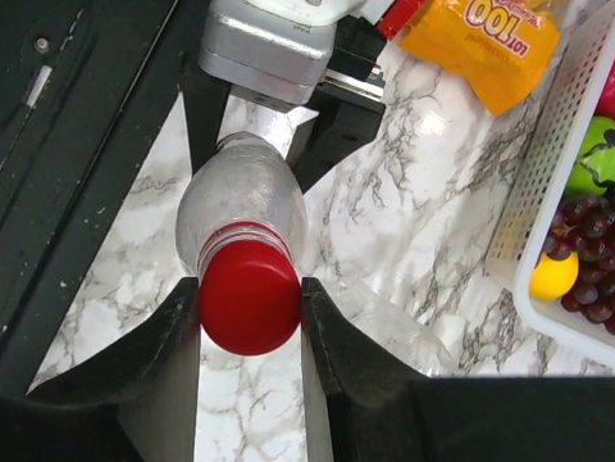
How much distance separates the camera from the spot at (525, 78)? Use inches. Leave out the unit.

18.0

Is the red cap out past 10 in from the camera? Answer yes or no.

no

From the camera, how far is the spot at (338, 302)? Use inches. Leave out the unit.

19.0

